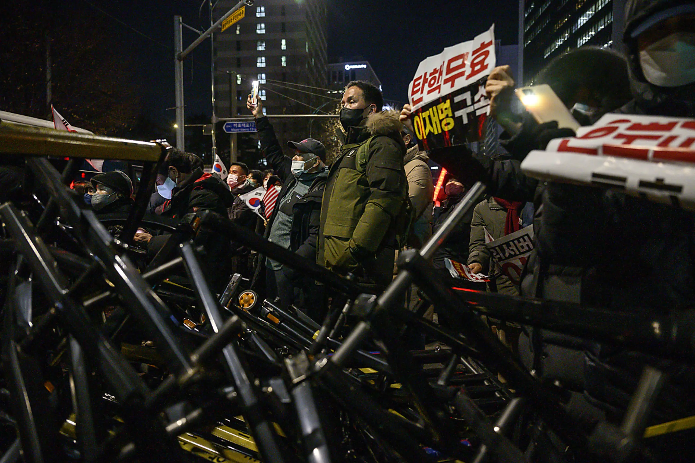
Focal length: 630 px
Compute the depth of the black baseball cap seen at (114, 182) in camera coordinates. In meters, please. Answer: 3.627m.
